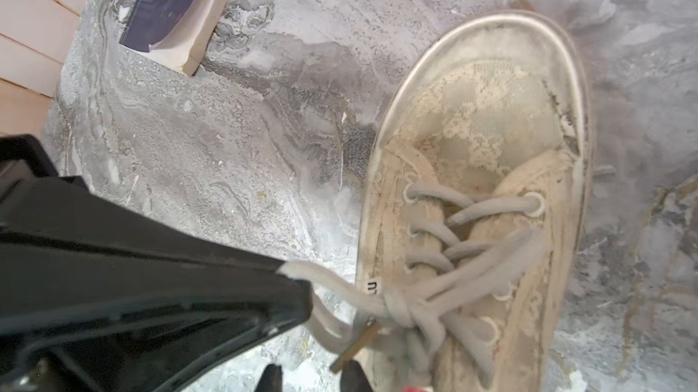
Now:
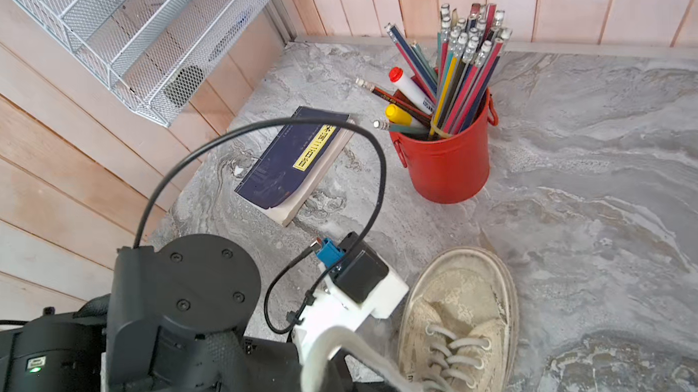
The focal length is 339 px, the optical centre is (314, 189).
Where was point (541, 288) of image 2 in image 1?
[643, 61]
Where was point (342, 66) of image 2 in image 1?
out of view
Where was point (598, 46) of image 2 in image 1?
out of view
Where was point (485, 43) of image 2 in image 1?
out of view
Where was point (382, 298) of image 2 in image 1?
moved
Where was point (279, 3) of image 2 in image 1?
out of view
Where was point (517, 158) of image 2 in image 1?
out of view
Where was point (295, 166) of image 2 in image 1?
out of view
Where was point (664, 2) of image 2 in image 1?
out of view
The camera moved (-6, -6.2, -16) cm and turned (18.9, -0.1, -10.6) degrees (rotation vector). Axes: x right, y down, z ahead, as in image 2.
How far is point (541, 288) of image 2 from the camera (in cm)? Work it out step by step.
In image 1: (643, 61)
Lens distortion: small, but non-square pixels can throw off triangulation
Estimated depth ~ 32.6 cm
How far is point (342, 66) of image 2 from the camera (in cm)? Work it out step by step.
In image 1: out of view, so can't triangulate
Estimated depth ~ 63.2 cm
